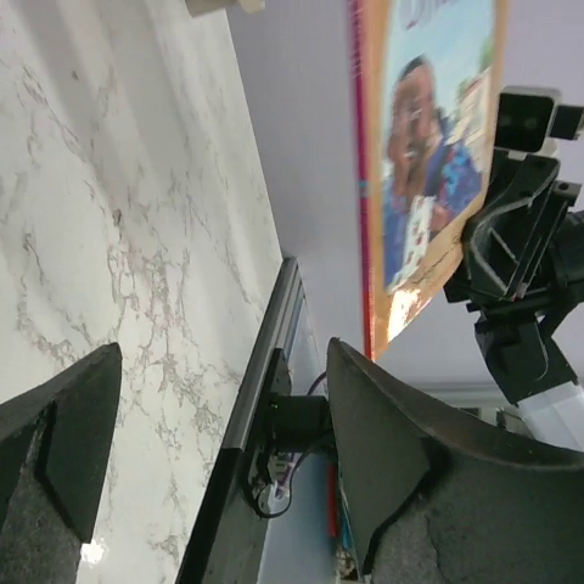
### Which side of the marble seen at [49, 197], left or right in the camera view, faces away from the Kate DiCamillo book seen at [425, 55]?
Left.

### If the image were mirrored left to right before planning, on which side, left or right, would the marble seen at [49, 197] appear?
Right.

